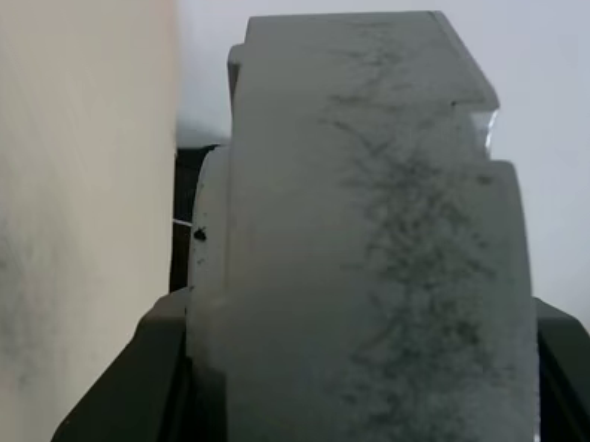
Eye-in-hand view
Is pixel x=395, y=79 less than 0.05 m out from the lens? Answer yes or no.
No.
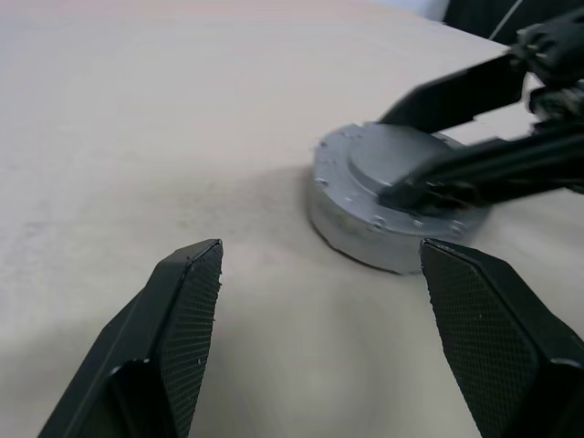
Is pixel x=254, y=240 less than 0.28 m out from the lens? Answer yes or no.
Yes.
